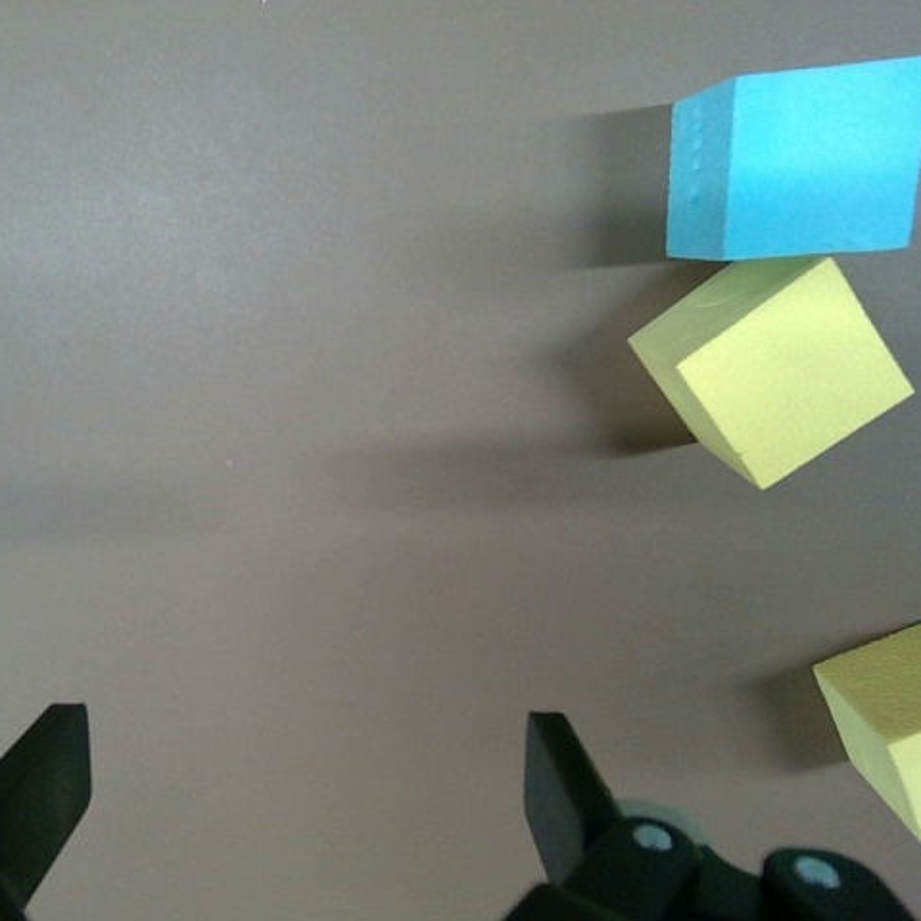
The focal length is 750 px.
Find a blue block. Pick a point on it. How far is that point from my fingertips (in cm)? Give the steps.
Where the fingertips would meet: at (308, 750), depth ≈ 16.4 cm
Blue block: at (791, 162), depth ≈ 24.2 cm
Ahead = object depth - fingertip depth = 24.2 - 16.4 = 7.8 cm
Right of the fingertips ≈ 15.3 cm
Down from the fingertips ≈ -16.3 cm
Distance = √(ahead² + right² + down²) = √(7.8² + 15.3² + (-16.3)²) = 23.7 cm
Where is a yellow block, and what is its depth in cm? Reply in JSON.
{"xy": [774, 363], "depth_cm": 26.0}
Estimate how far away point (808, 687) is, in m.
0.367
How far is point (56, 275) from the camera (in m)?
0.329
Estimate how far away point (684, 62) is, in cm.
29.0
